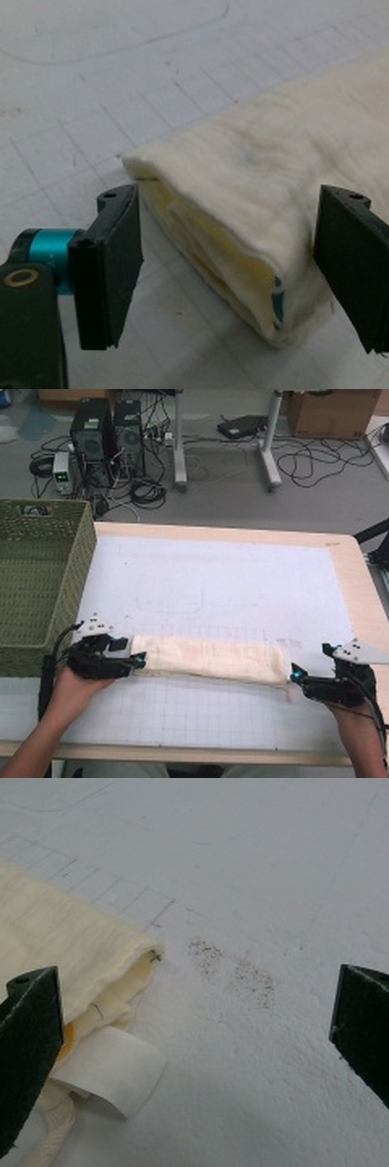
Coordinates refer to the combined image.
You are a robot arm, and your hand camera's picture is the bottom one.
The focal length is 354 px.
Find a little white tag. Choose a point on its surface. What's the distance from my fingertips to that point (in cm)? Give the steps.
Where the fingertips would meet: at (188, 992), depth ≈ 11.2 cm
Little white tag: at (112, 1073), depth ≈ 13.8 cm
Ahead = object depth - fingertip depth = 13.8 - 11.2 = 2.6 cm
Right of the fingertips ≈ -2.7 cm
Down from the fingertips ≈ 3.3 cm
Straight-line distance = √(ahead² + right² + down²) = √(2.6² + (-2.7)² + 3.3²) = 5.0 cm
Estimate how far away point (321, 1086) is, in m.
0.14
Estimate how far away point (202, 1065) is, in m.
0.14
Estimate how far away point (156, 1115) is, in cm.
13.1
